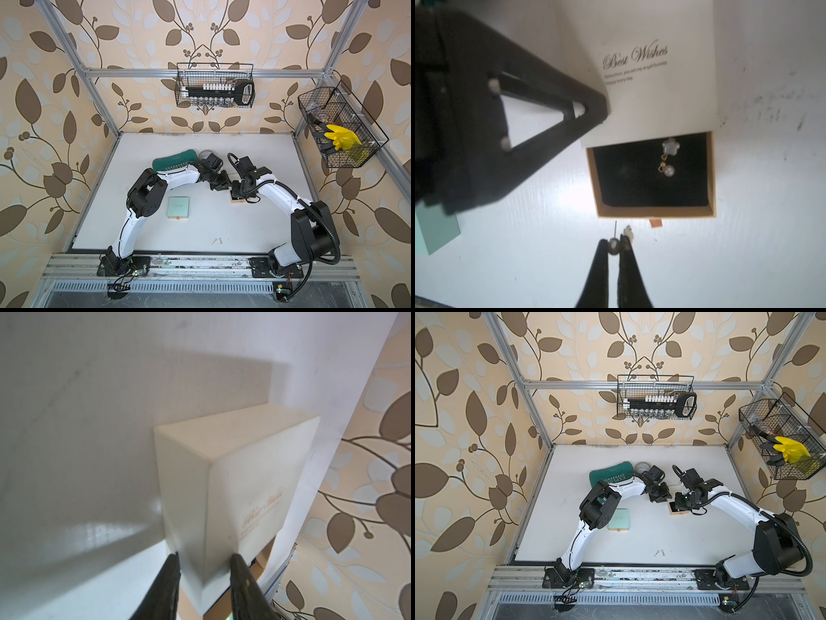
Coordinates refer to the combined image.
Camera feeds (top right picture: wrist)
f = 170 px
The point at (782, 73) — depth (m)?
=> about 0.129 meters
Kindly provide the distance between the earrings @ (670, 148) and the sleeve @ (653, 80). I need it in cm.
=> about 4.9 centimeters
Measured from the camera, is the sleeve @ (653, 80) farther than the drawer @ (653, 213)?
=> no
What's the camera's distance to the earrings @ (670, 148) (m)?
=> about 0.132 meters
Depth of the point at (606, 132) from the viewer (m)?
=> about 0.120 meters
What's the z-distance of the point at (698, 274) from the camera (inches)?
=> about 6.8 inches
